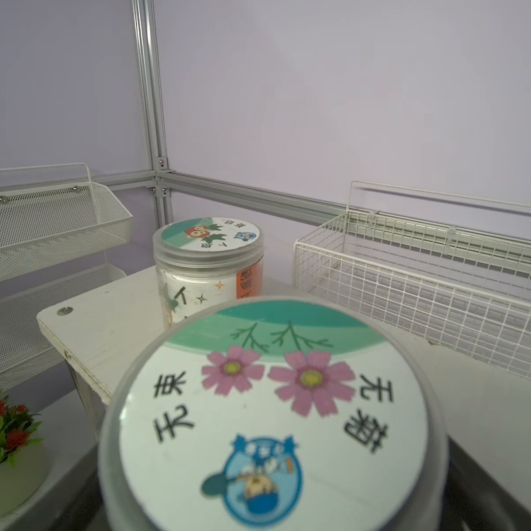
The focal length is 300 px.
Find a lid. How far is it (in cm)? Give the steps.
Pixel: (273, 413)
Opposite edges: (107, 413), (440, 413)
Apparent size = 440 - 107 = 333 px
Actual size: about 7.7 cm
Distance from the camera = focal length * actual size / apparent size = 300 * 7.7 / 333 = 6.9 cm
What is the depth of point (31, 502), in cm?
45.0
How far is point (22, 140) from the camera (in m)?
0.514
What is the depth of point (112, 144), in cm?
63.3
